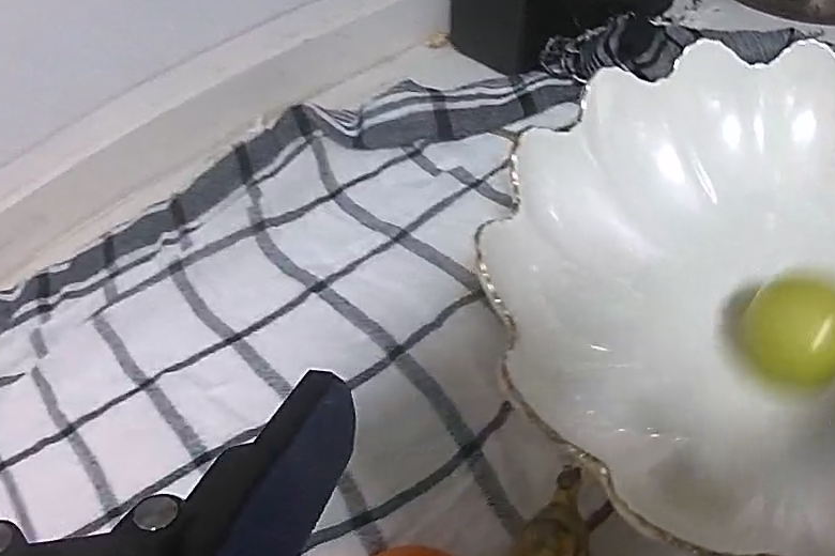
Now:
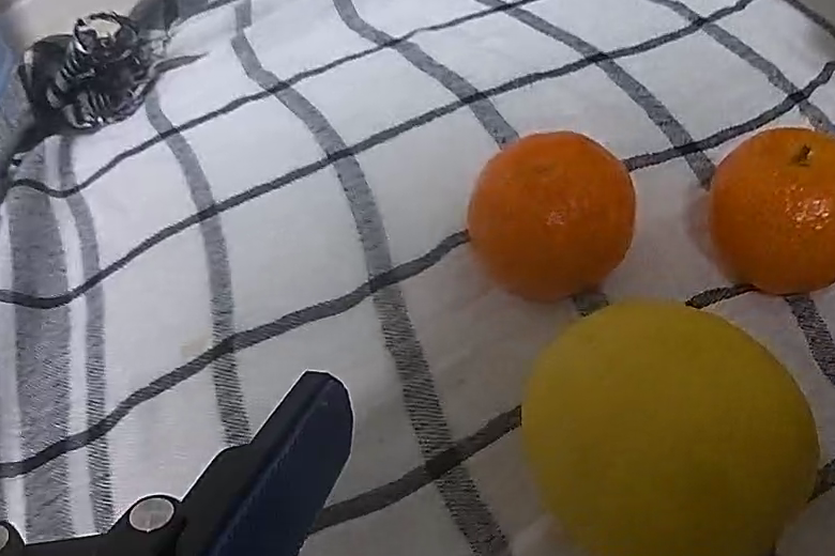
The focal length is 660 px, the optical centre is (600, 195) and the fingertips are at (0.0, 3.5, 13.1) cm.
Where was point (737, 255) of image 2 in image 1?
out of view
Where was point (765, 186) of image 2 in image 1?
out of view
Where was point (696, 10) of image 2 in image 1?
[394, 334]
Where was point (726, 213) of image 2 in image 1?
out of view
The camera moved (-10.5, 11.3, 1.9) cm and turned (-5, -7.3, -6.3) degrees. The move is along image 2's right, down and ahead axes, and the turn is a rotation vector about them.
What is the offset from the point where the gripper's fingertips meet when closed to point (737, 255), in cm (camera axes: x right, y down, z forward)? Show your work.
Match in image 1: out of view, so can't triangulate
Estimated depth ~ 17.2 cm
Right of the camera = (x - centre x) * depth / focal length = (737 - 600) * 17.2 / 660 = 3.6 cm
Down from the camera = (y - centre y) * depth / focal length = (255 - 195) * 17.2 / 660 = 1.6 cm
Offset = (right, down, depth) - fingertips = (3.6, 1.6, 17.2) - (0.0, 3.5, 13.1) = (3.6, -1.9, 4.1) cm
Would the fingertips close on that exact spot? no
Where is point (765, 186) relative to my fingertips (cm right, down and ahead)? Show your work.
Match in image 1: out of view, so can't triangulate
Estimated depth ~ 16.7 cm
Right of the camera = (x - centre x) * depth / focal length = (765 - 600) * 16.7 / 660 = 4.2 cm
Down from the camera = (y - centre y) * depth / focal length = (186 - 195) * 16.7 / 660 = -0.2 cm
Offset = (right, down, depth) - fingertips = (4.2, -0.2, 16.7) - (0.0, 3.5, 13.1) = (4.2, -3.7, 3.6) cm
Would the fingertips close on that exact spot? no
